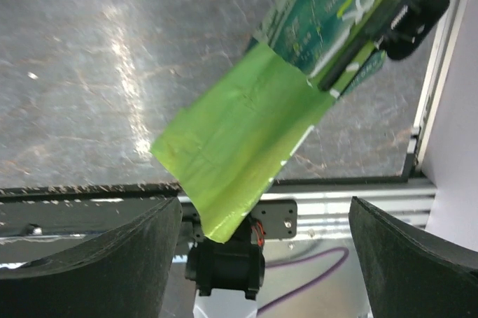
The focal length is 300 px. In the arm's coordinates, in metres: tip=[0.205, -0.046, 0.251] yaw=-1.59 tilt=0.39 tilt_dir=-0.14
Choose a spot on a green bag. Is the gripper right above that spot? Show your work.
Green bag: pixel (245, 147)
Spot straight below the gripper: (261, 165)
Offset right in the picture ≈ -0.009 m
Offset up in the picture ≈ -0.001 m
Picture right, in the arm's axes = (cos(yaw), sin(yaw)) = (cos(-1.59), sin(-1.59)) = (-0.019, -1.000)
Picture up, in the arm's axes = (-sin(yaw), cos(yaw)) = (1.000, -0.019)
Move = offset right × picture right + offset up × picture up = -0.009 × (-0.019, -1.000) + (-0.001) × (1.000, -0.019) = (-0.001, 0.009) m
Goal = tip + move = (0.205, -0.046) + (-0.001, 0.009) = (0.204, -0.037) m
Length of the move = √((-0.001)² + 0.009²) = 0.009 m
Lined up (within 0.02 m)? 0.009 < 0.02, so yes
